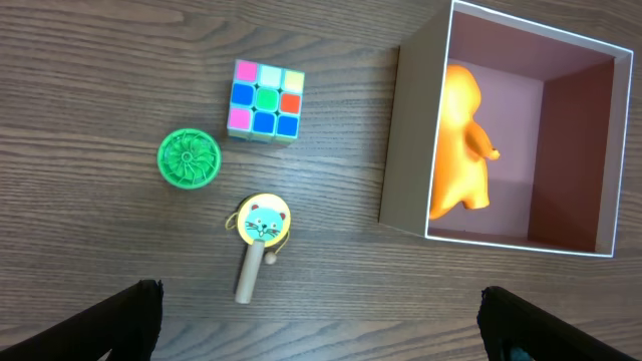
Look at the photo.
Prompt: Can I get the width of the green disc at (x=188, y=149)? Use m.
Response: around 0.050 meters

